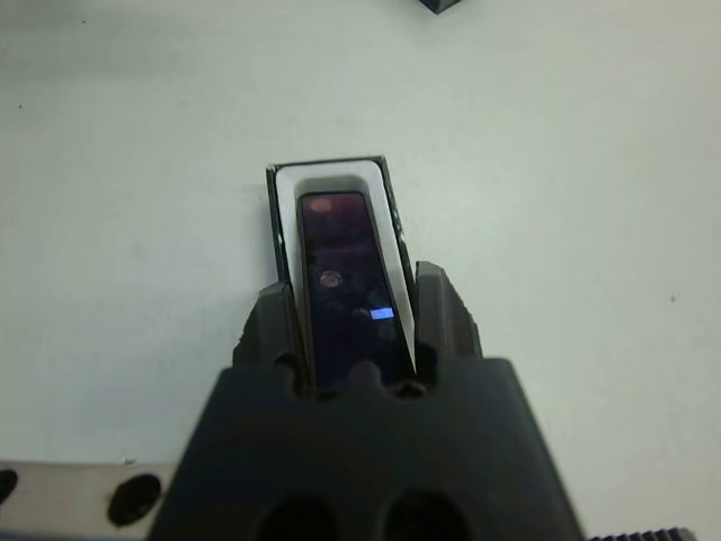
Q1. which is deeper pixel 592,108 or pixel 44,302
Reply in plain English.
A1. The more distant is pixel 592,108.

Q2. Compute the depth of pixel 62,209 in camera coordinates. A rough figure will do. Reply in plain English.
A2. 14 centimeters, roughly.

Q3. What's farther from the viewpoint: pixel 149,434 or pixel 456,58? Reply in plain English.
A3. Pixel 456,58, I'd say.

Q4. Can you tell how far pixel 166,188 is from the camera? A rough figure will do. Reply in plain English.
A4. 15 centimeters, roughly.

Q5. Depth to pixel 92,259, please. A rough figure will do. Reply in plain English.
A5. It's roughly 13 centimeters from the lens.

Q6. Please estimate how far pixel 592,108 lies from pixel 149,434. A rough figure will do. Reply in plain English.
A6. Straight line: 27 centimeters.

